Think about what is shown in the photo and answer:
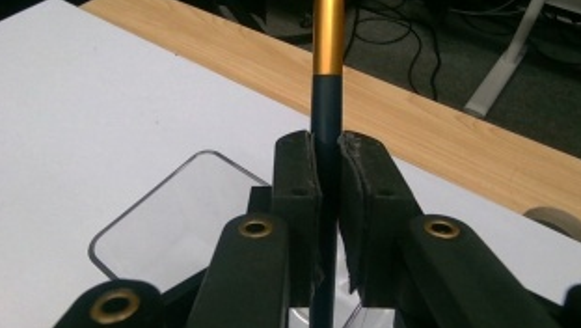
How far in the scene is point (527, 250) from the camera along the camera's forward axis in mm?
247

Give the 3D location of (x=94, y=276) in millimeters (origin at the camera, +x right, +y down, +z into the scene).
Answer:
(-118, 68, 243)

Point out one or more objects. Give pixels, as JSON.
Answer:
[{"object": "pen", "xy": [328, 27]}]

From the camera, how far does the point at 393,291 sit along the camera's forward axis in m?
0.083

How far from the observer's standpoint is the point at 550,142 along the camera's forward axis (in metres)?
1.285

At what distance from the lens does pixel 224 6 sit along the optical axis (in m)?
1.467

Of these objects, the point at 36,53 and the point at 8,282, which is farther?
the point at 36,53

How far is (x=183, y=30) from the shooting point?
17.66 inches

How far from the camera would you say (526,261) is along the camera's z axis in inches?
9.53

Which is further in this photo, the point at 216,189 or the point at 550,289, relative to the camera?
the point at 550,289

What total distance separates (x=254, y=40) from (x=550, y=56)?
1583 millimetres

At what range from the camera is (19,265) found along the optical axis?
24.7 centimetres

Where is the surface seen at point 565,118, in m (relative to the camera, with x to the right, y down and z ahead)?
(0.932, -0.155, 1.355)

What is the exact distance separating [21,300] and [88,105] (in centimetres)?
16.9

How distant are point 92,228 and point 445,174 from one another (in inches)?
10.17

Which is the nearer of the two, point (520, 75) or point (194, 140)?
point (194, 140)

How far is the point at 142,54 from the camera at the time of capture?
1.266ft

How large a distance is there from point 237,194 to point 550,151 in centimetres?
28.4
